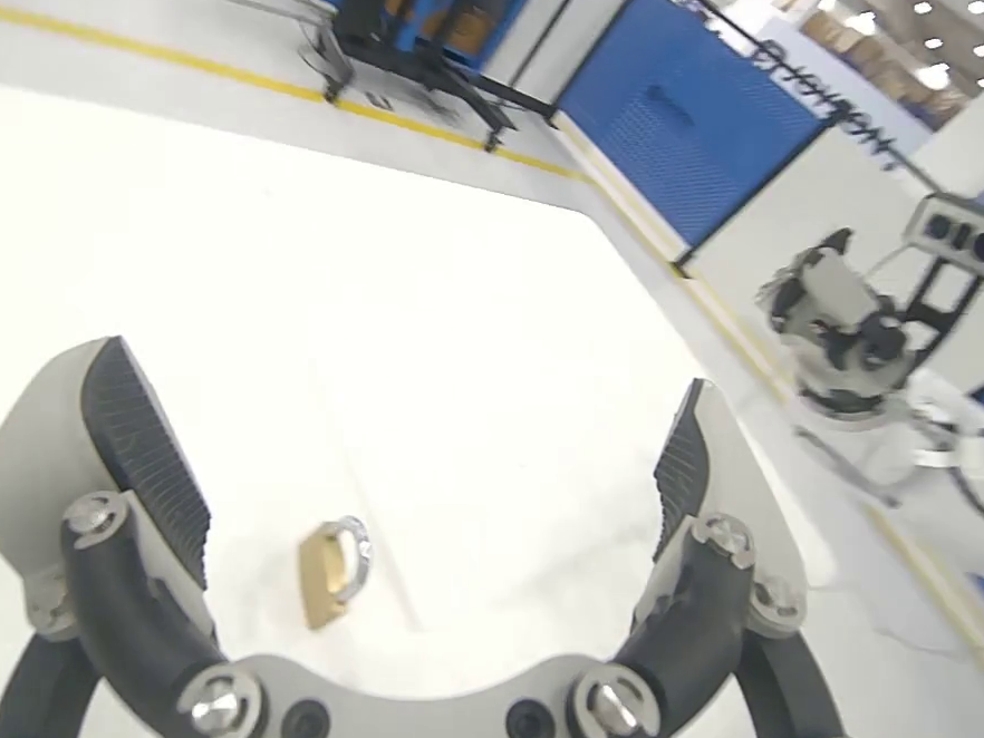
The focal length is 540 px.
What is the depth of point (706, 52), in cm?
286.4
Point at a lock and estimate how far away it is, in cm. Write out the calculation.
Position in the image: (324, 572)
Edges: (331, 521), (339, 616)
Size in pixels = √((339 - 331)² + (616 - 521)²) = 95 px
Physical size ≈ 4.4 cm
Distance = focal length × physical size / size in pixels = 540 × 4.4 / 95 = 25.0 cm
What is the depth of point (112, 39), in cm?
167.8
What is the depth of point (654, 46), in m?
3.072
